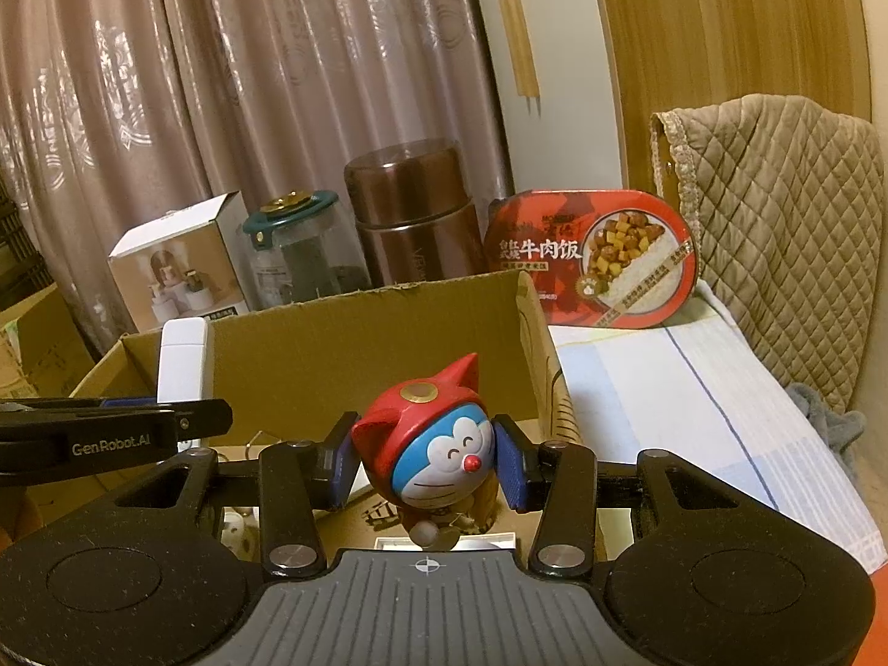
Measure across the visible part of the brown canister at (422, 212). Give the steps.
Actual span: about 10.7 cm
Edges: (357, 229), (471, 201)
Span in the image = sqrt((471 - 357)^2 + (229 - 201)^2) = 117 px
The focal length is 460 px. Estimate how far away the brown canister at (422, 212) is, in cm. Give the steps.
Distance = focal length * actual span / span in the image = 460 * 10.7 / 117 = 42.1 cm
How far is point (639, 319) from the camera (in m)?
0.401
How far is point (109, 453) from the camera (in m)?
0.126
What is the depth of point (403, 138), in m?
1.210
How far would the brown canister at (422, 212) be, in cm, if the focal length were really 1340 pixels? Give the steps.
Distance = focal length * actual span / span in the image = 1340 * 10.7 / 117 = 122.5 cm
